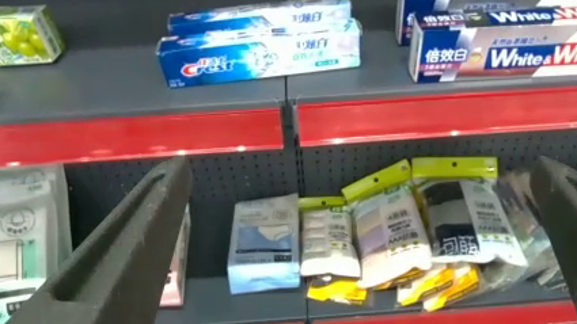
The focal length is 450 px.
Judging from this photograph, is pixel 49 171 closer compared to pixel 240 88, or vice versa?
pixel 240 88

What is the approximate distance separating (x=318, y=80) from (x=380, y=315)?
43.3cm

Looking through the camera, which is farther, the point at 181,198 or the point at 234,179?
the point at 234,179

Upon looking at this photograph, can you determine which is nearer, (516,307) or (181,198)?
(181,198)

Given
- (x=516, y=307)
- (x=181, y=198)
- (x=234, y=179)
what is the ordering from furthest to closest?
(x=234, y=179) → (x=516, y=307) → (x=181, y=198)

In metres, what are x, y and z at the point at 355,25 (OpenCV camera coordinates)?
(0.068, -0.137, 0.455)

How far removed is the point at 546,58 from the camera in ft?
1.397

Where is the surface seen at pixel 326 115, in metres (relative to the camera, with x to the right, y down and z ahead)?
(0.037, -0.043, 0.426)

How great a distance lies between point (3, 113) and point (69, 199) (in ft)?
1.653

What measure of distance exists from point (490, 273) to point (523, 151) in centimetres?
28.6

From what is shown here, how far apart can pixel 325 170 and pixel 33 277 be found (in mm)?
523

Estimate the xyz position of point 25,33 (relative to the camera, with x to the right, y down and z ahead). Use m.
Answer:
(-0.271, -0.133, 0.500)

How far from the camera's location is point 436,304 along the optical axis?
2.280ft

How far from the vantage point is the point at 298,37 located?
447mm

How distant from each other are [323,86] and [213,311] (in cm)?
45.9

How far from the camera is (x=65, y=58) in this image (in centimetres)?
53.3

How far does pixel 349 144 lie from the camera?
0.835 metres

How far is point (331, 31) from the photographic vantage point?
1.476ft

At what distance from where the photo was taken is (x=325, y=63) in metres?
0.463

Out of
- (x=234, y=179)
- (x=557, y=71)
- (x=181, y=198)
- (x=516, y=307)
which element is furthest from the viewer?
(x=234, y=179)

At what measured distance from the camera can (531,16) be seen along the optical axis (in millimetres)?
410

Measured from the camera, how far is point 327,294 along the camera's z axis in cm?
73.8

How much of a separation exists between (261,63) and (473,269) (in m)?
0.473
